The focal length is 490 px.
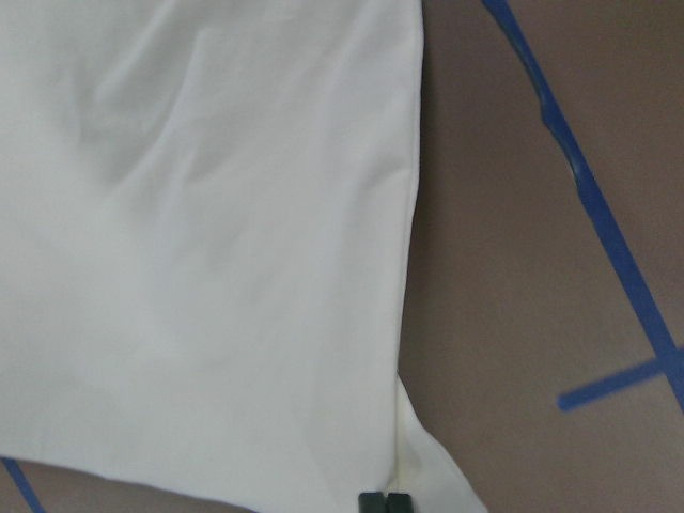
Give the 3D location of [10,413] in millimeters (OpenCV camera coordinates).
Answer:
(-214, 102, 316)

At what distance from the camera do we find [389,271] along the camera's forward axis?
236 mm

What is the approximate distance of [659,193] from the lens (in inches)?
9.34

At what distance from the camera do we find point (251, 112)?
0.849 feet

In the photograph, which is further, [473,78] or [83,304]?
[83,304]

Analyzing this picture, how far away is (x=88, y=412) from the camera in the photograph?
307 mm

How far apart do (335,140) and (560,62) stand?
4.47 inches

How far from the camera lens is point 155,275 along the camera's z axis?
28.1 cm

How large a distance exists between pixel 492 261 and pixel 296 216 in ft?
0.343

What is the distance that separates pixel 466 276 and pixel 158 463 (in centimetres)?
21.9

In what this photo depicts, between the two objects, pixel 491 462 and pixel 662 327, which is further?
pixel 491 462

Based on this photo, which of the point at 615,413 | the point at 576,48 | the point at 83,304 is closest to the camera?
the point at 576,48

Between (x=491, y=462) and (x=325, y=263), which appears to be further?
(x=491, y=462)

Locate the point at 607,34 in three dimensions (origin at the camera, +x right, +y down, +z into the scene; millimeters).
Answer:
(123, -102, 228)

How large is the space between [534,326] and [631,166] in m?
0.091

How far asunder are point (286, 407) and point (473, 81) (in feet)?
0.649

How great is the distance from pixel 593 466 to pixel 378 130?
0.698 ft

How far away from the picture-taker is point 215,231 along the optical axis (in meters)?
0.269

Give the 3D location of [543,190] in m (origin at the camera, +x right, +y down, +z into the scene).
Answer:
(0.099, -0.032, 0.245)

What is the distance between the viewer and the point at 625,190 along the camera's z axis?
239 mm

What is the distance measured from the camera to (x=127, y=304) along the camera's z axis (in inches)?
11.34

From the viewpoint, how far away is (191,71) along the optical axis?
0.258 metres

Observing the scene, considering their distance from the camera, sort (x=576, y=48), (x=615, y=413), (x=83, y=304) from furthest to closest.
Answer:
(x=83, y=304)
(x=615, y=413)
(x=576, y=48)
